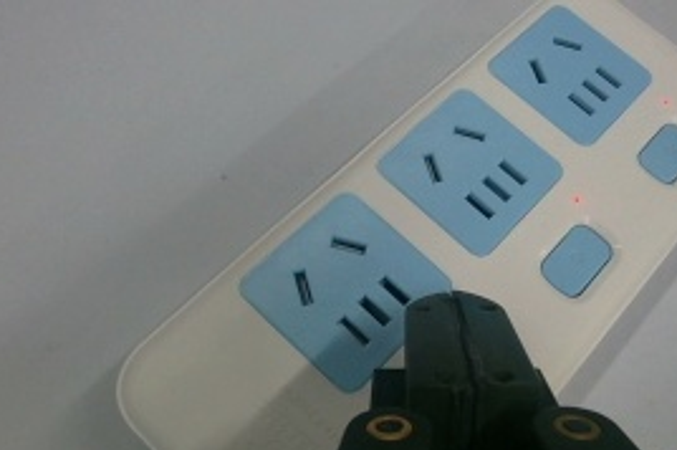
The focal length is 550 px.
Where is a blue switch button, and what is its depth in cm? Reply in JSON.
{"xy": [572, 266], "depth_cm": 12.7}
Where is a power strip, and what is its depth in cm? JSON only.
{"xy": [526, 195], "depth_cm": 13.1}
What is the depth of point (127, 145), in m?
0.16
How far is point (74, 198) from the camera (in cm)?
15.0
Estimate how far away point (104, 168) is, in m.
0.15
